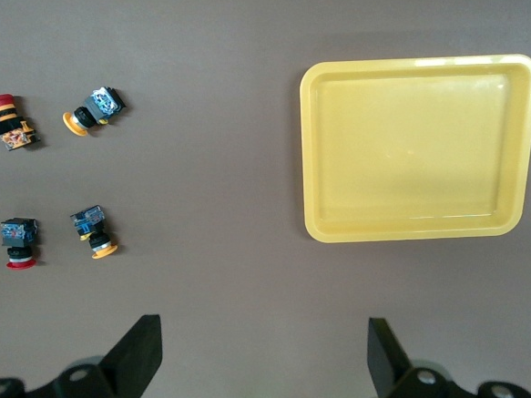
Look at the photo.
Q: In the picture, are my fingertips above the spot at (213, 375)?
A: yes
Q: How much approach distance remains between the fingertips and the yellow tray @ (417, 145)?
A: roughly 38.1 cm
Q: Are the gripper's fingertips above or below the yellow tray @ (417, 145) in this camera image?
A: below
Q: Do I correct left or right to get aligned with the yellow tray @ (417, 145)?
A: right
